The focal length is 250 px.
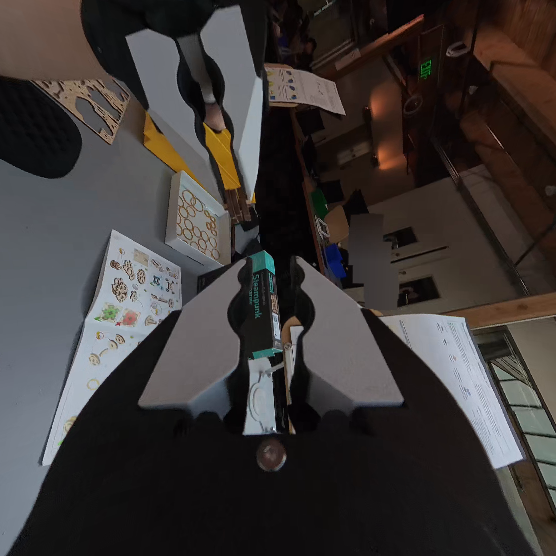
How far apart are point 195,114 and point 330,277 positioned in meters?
2.053

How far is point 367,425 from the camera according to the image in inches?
2.32

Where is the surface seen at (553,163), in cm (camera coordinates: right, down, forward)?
(346.1, -143.9, 320.3)

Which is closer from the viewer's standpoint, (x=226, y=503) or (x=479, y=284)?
(x=226, y=503)

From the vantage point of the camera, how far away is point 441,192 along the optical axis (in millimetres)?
4901

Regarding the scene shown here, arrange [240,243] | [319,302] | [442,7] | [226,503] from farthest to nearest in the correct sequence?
[442,7]
[240,243]
[319,302]
[226,503]

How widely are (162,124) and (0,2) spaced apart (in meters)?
0.233

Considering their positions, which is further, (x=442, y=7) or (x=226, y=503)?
(x=442, y=7)

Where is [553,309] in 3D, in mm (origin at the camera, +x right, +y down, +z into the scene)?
(2344, 266, 2148)

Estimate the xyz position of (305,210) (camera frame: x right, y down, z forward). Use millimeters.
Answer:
(266, -676, 2492)

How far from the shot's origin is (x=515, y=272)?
143.08 inches

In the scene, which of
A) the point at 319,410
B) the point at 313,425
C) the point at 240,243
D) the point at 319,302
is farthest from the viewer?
the point at 240,243

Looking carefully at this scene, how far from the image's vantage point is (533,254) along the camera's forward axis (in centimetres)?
377.5

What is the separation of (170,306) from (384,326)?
41.1cm

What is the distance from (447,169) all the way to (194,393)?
607.5 cm

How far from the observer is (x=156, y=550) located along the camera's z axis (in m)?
0.038

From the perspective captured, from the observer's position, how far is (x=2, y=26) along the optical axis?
0.215 metres

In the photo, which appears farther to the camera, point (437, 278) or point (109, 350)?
point (437, 278)

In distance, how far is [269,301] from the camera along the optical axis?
42.8 centimetres

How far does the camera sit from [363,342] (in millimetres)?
81

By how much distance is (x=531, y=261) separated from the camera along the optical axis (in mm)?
3762

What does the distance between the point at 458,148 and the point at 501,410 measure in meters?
5.911

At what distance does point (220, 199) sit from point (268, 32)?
5356 millimetres
